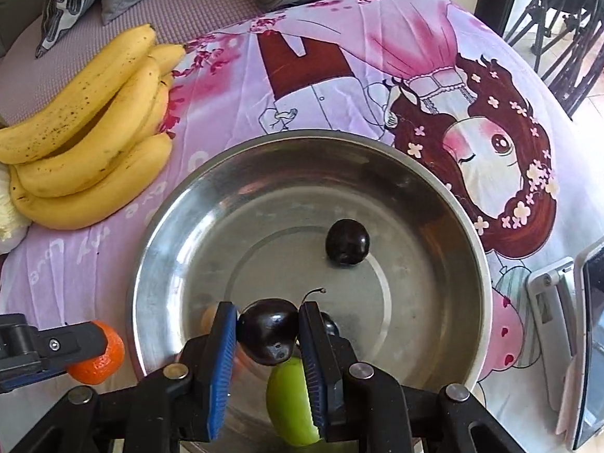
Measure the width of the dark cherry at x=349, y=239 from the image. In cm, please.
approx. 2.8 cm

So how far is the round steel bowl at x=241, y=232 from the green fruit at x=288, y=403? In cm, please.
approx. 12.4 cm

Depth estimate for the cartoon-print cloth, please. In cm, please.
approx. 26.0 cm

Find the distance between the dark cherry at x=349, y=239 and the cartoon-print cloth at x=401, y=68. In cm, please.
approx. 19.1 cm

